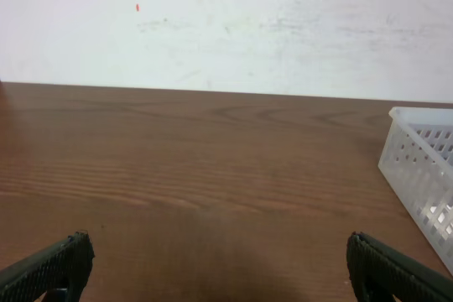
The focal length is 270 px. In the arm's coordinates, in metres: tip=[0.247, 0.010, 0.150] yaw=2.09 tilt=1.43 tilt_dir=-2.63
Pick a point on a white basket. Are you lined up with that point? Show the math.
White basket: at (437, 193)
Spot straight below the gripper: below the picture
Offset right in the picture ≈ 0.228 m
Offset up in the picture ≈ 0.144 m
Picture right, in the arm's axes = (cos(yaw), sin(yaw)) = (cos(2.09), sin(2.09)) = (-0.496, 0.868)
Picture up, in the arm's axes = (-sin(yaw), cos(yaw)) = (-0.868, -0.496)
Move = offset right × picture right + offset up × picture up = 0.228 × (-0.496, 0.868) + 0.144 × (-0.868, -0.496) = (-0.238, 0.126) m
Goal = tip + move = (0.247, 0.010) + (-0.238, 0.126) = (0.009, 0.136) m
Length of the move = √((-0.238)² + 0.126²) = 0.269 m
Lined up (within 0.02 m)? 0.269 ≥ 0.02, so no
